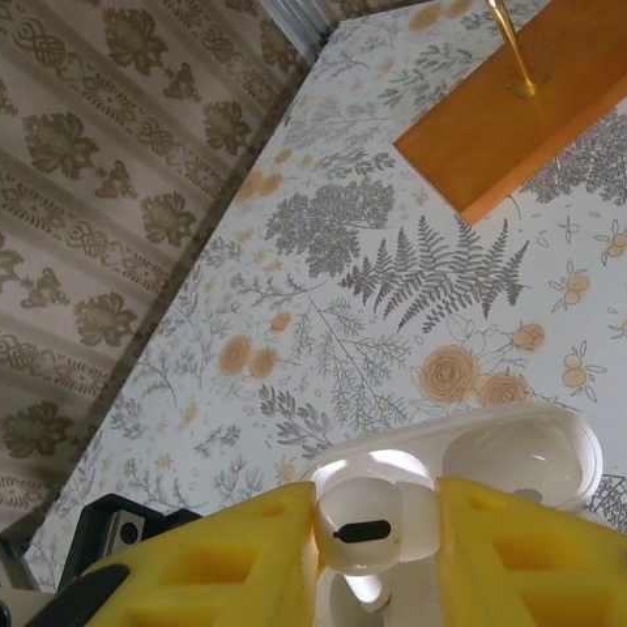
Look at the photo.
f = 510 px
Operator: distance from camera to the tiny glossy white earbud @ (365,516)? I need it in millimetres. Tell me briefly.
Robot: Roughly 86 mm from the viewpoint.
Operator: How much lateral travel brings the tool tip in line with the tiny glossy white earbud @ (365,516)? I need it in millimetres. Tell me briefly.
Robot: 2 mm left or so.
